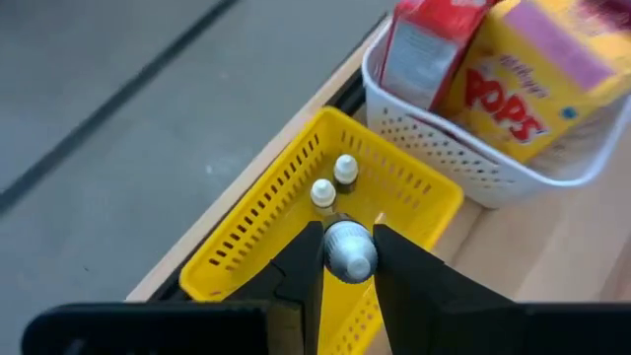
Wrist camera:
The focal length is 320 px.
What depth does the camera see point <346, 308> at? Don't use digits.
Twenty-three centimetres.
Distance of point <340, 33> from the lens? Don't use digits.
One hundred thirty-nine centimetres.
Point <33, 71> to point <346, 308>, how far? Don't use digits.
One hundred eighty-eight centimetres.
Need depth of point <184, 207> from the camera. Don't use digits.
One hundred sixteen centimetres.
